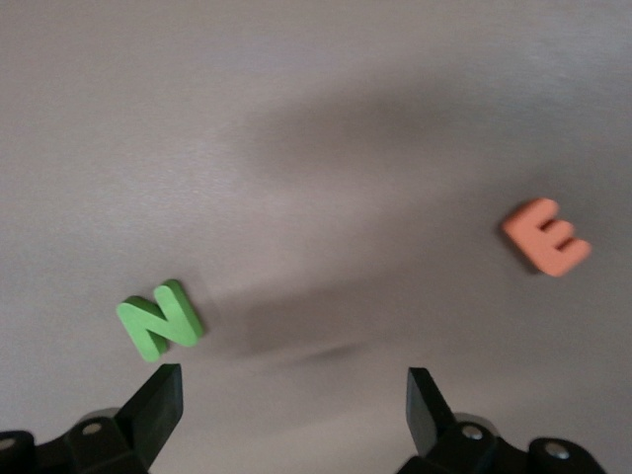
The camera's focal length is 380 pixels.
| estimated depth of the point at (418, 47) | 15.5 centimeters |
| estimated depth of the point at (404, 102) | 15.9 centimeters |
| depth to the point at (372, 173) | 16.6 centimeters |
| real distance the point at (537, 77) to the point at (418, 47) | 5.1 centimeters |
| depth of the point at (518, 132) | 16.0 centimeters |
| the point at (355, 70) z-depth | 15.7 centimeters |
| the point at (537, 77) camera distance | 15.6 centimeters |
